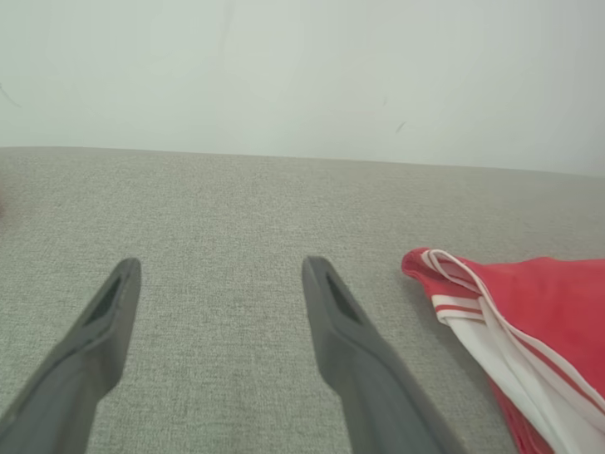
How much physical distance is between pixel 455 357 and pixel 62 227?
10.76 inches

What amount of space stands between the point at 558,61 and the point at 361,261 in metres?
0.548

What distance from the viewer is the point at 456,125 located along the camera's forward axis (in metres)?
0.676

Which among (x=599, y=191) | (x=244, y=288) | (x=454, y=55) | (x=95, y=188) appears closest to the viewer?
(x=244, y=288)

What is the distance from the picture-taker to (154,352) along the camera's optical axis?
0.199 m

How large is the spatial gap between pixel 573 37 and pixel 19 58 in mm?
767

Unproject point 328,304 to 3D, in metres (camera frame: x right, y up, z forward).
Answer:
(0.005, -0.018, 0.094)

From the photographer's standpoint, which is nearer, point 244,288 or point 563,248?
point 244,288

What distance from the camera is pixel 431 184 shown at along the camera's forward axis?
0.442 meters

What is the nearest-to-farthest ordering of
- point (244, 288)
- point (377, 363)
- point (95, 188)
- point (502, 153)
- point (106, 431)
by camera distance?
point (377, 363) → point (106, 431) → point (244, 288) → point (95, 188) → point (502, 153)

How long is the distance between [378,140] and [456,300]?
1.487 feet

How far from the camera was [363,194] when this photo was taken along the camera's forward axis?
388 millimetres

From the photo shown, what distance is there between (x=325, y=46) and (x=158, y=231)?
16.05 inches

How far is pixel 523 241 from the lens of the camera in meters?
0.355

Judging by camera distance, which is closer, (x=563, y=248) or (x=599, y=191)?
(x=563, y=248)

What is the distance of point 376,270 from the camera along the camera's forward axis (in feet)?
0.942

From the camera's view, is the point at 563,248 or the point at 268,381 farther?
the point at 563,248

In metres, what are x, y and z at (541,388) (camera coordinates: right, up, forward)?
(0.110, -0.076, 0.206)

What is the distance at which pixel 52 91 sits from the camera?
1.721ft

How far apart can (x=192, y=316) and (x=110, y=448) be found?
0.272 ft

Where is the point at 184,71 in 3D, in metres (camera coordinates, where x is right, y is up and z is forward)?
(-0.164, 0.217, 0.555)

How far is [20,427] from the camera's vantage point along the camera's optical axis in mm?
54

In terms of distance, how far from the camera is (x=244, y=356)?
208 mm
